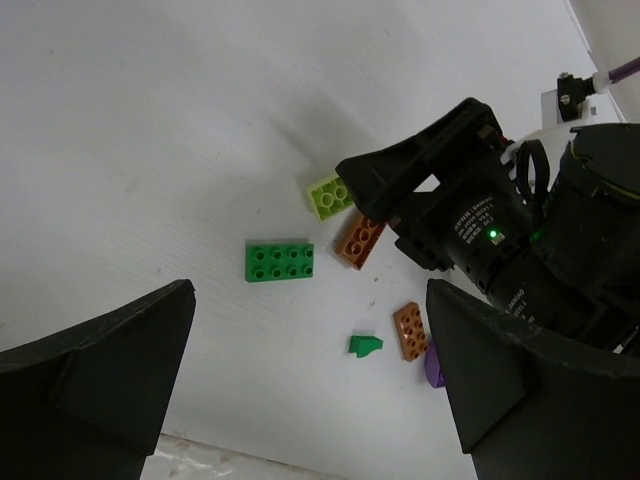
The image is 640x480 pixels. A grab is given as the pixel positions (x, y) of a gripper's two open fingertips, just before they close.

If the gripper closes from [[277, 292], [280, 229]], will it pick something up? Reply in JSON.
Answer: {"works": true}

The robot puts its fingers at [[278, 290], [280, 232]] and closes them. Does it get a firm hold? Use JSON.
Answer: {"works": true}

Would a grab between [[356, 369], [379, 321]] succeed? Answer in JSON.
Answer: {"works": true}

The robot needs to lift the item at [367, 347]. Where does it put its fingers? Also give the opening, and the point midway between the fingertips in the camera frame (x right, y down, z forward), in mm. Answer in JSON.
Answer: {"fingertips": [[360, 362], [366, 325]], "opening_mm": 41, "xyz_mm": [43, 105, 417]}

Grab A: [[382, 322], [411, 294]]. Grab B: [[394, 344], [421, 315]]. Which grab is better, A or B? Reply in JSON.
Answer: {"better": "B", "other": "slips"}

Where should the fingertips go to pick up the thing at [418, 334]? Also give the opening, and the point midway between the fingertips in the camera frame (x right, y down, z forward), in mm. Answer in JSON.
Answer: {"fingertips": [[393, 342], [424, 320]], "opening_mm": 52, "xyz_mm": [100, 100, 453]}

